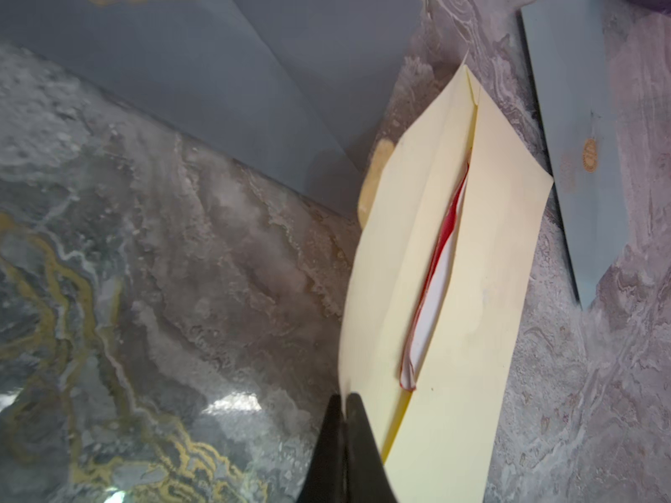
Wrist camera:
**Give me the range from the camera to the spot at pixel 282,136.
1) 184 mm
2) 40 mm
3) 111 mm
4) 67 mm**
3

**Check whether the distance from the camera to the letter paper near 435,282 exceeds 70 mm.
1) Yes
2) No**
1

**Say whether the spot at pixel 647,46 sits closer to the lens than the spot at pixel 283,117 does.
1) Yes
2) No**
2

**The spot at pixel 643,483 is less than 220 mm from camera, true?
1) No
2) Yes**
1

